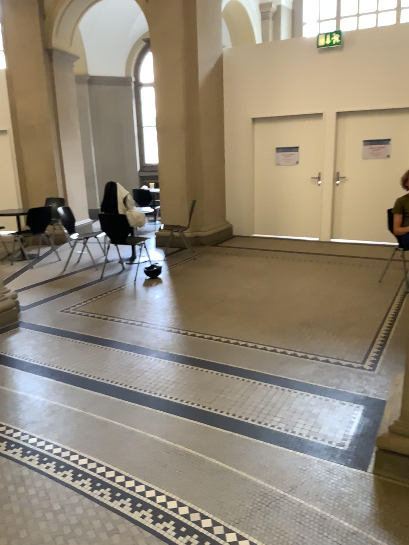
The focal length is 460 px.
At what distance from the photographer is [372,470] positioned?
2.14m

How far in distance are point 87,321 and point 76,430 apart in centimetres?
176

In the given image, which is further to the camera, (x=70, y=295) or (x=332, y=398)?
(x=70, y=295)

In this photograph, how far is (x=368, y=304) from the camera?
14.3 feet

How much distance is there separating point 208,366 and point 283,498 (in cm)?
136

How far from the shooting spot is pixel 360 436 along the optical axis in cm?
242

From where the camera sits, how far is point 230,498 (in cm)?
203

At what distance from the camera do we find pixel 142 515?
196 cm

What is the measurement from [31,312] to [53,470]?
2.49 metres

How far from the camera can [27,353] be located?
361 cm

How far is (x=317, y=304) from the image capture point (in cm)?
447

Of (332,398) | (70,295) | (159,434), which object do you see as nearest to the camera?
(159,434)

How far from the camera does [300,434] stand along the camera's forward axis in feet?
8.07

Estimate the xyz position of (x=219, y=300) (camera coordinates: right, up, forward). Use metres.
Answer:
(0.15, -0.30, 4.73)

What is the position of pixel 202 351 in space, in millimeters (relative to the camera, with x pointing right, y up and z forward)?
(-23, -625, 3562)

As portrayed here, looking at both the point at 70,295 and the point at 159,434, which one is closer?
the point at 159,434

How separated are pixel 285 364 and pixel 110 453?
144 cm

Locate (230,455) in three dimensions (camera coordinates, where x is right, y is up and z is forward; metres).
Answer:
(0.12, -0.93, 2.31)

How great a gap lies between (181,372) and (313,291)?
2149 mm

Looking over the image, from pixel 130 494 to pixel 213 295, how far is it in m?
2.91

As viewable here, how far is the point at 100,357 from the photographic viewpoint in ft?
11.4

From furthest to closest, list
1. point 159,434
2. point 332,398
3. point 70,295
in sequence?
point 70,295, point 332,398, point 159,434
